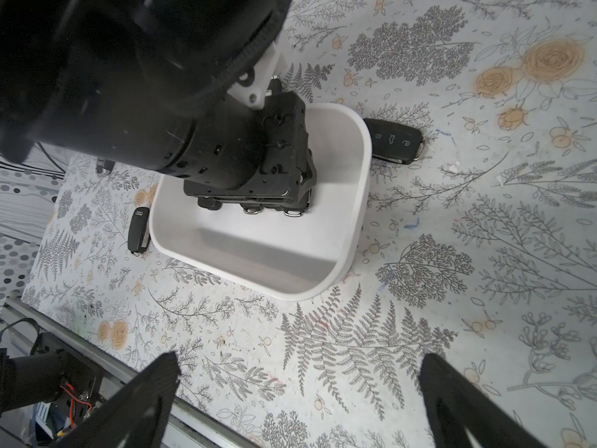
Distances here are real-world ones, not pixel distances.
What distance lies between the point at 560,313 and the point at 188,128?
0.26 m

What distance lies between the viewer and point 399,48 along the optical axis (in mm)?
279

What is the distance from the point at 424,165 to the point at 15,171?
2.661ft

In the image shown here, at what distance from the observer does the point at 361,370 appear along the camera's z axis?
222mm

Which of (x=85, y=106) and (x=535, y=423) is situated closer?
(x=85, y=106)

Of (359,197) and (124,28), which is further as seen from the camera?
(359,197)

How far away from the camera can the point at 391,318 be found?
0.22 meters

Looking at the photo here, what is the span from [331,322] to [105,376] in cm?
35.3

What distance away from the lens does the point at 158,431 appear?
83mm

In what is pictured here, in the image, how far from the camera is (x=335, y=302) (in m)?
0.24

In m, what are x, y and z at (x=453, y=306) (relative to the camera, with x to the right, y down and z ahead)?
(0.126, 0.063, 0.204)

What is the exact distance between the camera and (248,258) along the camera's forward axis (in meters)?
0.30

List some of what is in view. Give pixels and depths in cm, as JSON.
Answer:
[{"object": "storage box", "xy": [364, 186], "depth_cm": 19.1}, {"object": "worktop", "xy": [485, 271], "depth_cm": 20.0}]

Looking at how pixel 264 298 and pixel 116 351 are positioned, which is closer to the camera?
pixel 264 298

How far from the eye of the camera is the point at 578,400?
163mm

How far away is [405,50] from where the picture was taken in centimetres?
27.5

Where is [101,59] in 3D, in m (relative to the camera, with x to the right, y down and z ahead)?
(-0.068, -0.053, 0.086)

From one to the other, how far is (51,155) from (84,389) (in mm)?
530
